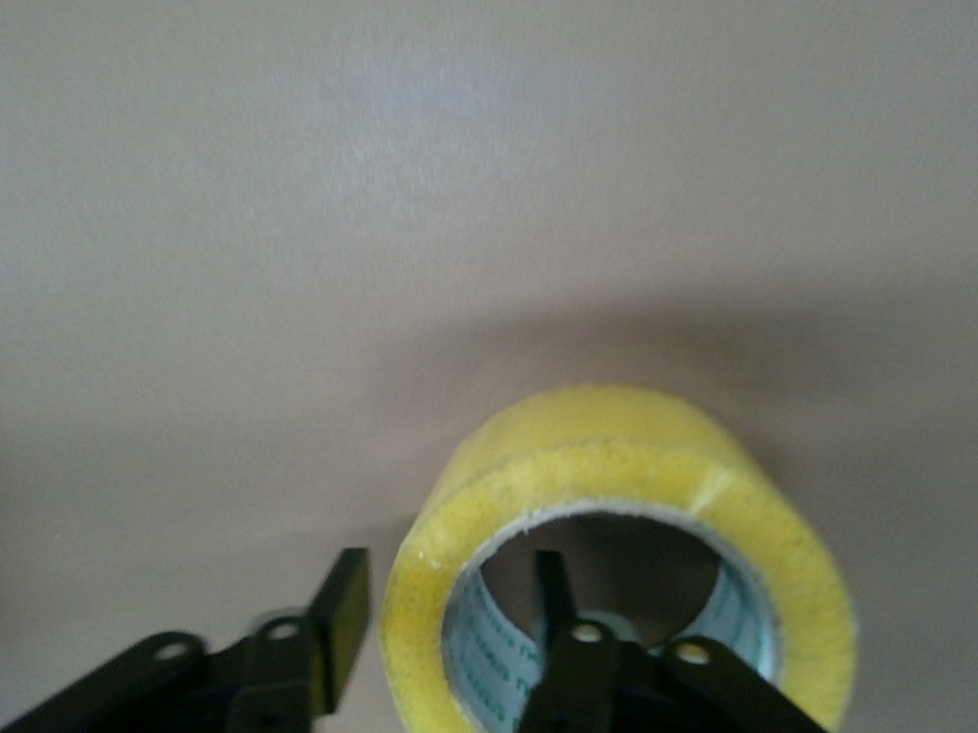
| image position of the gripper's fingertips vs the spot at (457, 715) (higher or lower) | higher |
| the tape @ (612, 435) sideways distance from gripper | right: 36 mm |
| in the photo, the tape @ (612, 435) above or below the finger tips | above |
